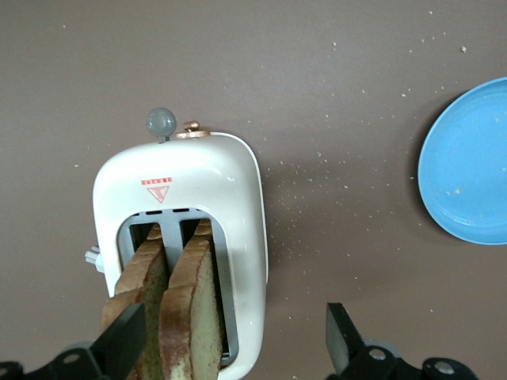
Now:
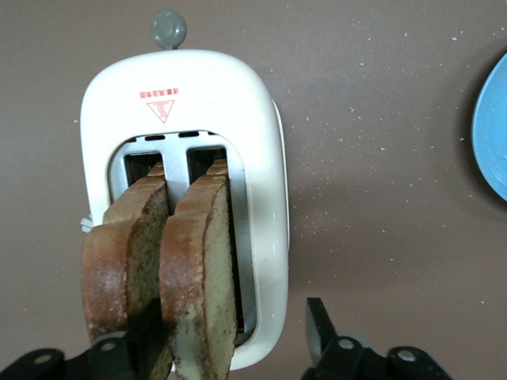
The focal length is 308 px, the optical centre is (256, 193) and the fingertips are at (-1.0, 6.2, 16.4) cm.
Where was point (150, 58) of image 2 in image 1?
[148, 151]
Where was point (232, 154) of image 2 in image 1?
[215, 225]
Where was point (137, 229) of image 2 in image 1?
[139, 298]
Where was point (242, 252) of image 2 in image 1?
[225, 295]
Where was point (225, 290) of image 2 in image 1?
[209, 330]
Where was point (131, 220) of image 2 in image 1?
[135, 290]
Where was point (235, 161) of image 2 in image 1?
[218, 230]
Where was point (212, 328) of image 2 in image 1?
[198, 368]
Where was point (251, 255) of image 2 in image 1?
[232, 300]
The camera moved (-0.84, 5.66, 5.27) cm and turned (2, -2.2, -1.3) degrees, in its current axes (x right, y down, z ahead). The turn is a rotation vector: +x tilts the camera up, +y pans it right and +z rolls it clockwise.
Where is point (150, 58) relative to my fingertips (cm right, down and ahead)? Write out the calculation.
In image 1: (148, 151)
Lens distortion: small
Corrected for the turn = (148, 151) rotated by (-2, 2.2, 1.3) degrees = (162, 160)
Parallax in y = 160 - 58 = 102 px
Pixels from centre = 160 - 193 = -33 px
Depth = (focal length × move down - pixels from centre × move ahead) / parallax = (308 × 5.66 - (-33) × 5.27) / 102 = (1743.28 - (-173.91)) / 102 = 1917.19 / 102 = 18.8 cm
Right of the camera = (x - centre x) × depth / focal length = (150 - 256) × 18.8 / 308 = -6.5 cm
Down from the camera = (y - centre y) × depth / focal length = (58 - 193) × 18.8 / 308 = -8.2 cm
Offset = (right, down, depth) - fingertips = (-6.5, -8.2, 18.8) - (-1.0, 6.2, 16.4) = (-5.5, -14.4, 2.4) cm
Is that point where the fingertips would close? no
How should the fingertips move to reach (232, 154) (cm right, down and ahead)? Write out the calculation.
In image 1: (215, 225)
Lens distortion: small
Corrected for the turn = (215, 225) rotated by (-2, 2.2, 1.3) degrees = (226, 235)
Parallax in y = 235 - 154 = 81 px
Pixels from centre = 235 - 193 = 42 px
Depth = (focal length × move down - pixels from centre × move ahead) / parallax = (308 × 5.66 - 42 × 5.27) / 81 = (1743.28 - 221.34) / 81 = 1521.94 / 81 = 18.8 cm
Right of the camera = (x - centre x) × depth / focal length = (232 - 256) × 18.8 / 308 = -1.5 cm
Down from the camera = (y - centre y) × depth / focal length = (154 - 193) × 18.8 / 308 = -2.4 cm
Offset = (right, down, depth) - fingertips = (-1.5, -2.4, 18.8) - (-1.0, 6.2, 16.4) = (-0.5, -8.6, 2.4) cm
Is that point where the fingertips would close? no
